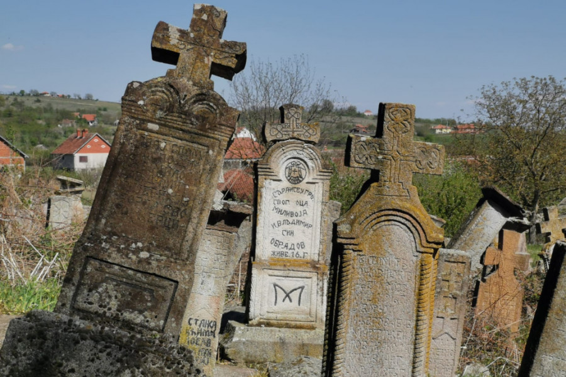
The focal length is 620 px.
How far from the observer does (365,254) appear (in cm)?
488

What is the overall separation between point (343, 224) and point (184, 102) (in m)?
1.52

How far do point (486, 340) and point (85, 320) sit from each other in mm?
6177

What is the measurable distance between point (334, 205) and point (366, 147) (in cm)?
451

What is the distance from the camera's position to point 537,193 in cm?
2470

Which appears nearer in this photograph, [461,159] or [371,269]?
[371,269]

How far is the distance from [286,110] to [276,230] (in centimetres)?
168

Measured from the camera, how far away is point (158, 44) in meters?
4.66

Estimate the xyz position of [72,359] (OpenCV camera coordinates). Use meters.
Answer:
(-1.20, 0.98, 3.52)

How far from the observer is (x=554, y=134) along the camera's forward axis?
25.4m

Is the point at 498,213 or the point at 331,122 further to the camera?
the point at 331,122

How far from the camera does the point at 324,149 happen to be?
24.7 m

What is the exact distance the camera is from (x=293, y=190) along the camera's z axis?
822 centimetres

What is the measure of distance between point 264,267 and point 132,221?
382cm

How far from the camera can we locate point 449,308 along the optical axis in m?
6.71

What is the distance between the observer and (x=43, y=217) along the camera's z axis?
11695 mm

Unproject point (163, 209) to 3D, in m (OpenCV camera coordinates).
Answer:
(-0.85, 0.15, 4.40)

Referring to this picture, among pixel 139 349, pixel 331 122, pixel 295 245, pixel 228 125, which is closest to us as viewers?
pixel 139 349

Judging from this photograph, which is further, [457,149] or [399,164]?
[457,149]

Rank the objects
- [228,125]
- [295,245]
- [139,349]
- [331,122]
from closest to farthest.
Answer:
[139,349]
[228,125]
[295,245]
[331,122]

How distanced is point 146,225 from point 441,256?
3542 mm

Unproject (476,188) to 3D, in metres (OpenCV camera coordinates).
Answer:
(5.28, 0.01, 16.86)

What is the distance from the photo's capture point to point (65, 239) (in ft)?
35.1
